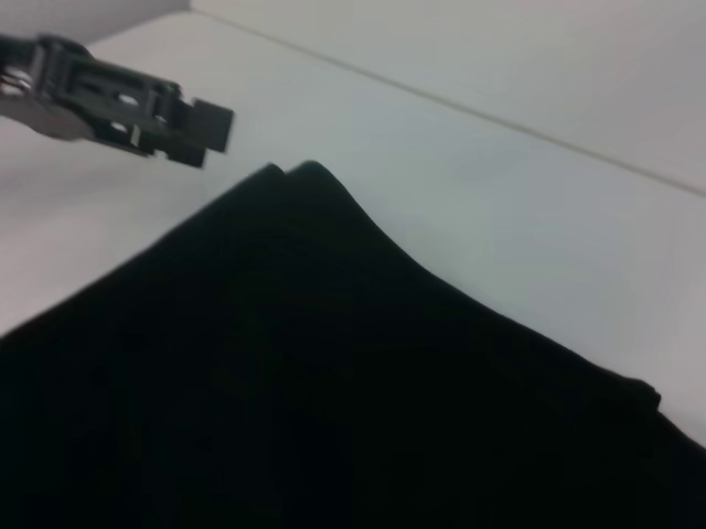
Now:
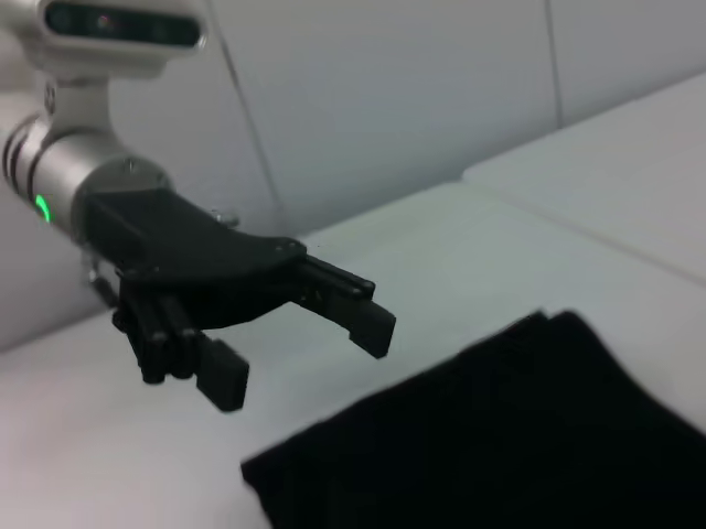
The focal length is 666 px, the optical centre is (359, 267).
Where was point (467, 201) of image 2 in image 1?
[196, 35]
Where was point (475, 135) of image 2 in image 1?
out of view
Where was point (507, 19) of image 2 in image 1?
out of view
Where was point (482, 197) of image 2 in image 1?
[215, 30]
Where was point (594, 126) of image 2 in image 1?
out of view
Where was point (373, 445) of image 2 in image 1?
[63, 364]
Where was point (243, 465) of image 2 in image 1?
out of view
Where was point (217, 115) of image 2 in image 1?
out of view
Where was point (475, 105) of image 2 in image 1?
out of view
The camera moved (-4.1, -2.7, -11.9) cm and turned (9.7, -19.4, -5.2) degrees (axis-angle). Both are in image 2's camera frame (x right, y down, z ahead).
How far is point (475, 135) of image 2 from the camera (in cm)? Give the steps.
In image 1: out of view, so can't triangulate
Estimated depth ≈ 86.7 cm
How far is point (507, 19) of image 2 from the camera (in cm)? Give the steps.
In image 1: out of view, so can't triangulate
Estimated depth ≈ 81.8 cm
